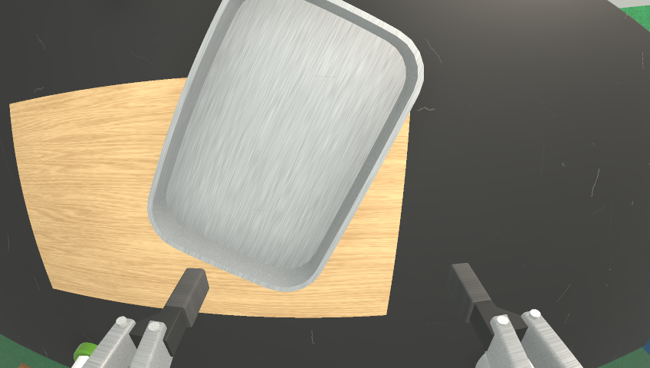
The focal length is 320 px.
I need the actual distance from the tray seen at [280, 136] to the spot at [218, 65], not the on-screen one. In cm, please. Answer: 8 cm.
Does the tray seen at [280, 136] appear closer to the camera than the spot at [599, 318] in this picture? Answer: Yes.
Which of the spot at [641, 18] and the spot at [234, 252] is the camera farther from? Answer: The spot at [641, 18].
How far away from the viewer does the spot at [67, 349] sit (cm)? Answer: 34 cm.
